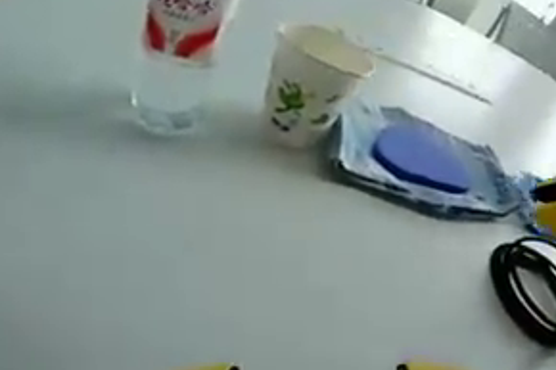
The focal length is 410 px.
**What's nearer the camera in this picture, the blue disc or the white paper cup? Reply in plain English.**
Between the blue disc and the white paper cup, the one more in the foreground is the white paper cup.

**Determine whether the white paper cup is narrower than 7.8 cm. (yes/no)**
yes

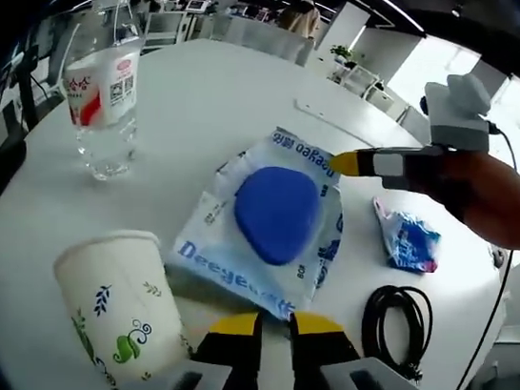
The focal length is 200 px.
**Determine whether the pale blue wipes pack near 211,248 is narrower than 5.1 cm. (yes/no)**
no

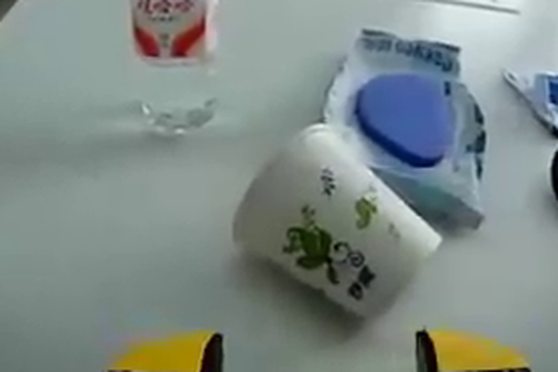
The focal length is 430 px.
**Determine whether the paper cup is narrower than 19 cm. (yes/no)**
yes

